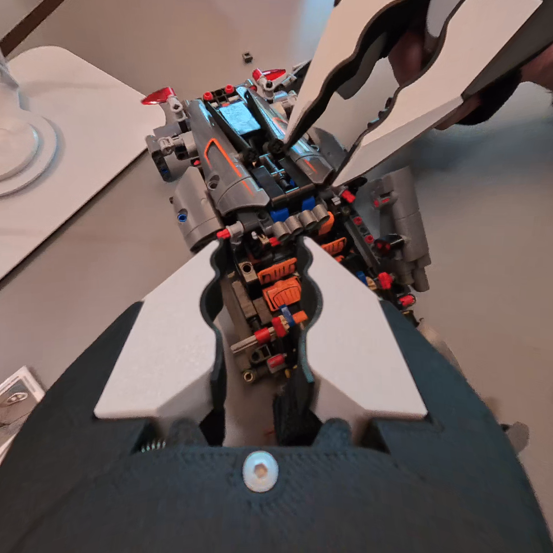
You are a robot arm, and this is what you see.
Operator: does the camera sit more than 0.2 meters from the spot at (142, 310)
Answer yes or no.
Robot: No
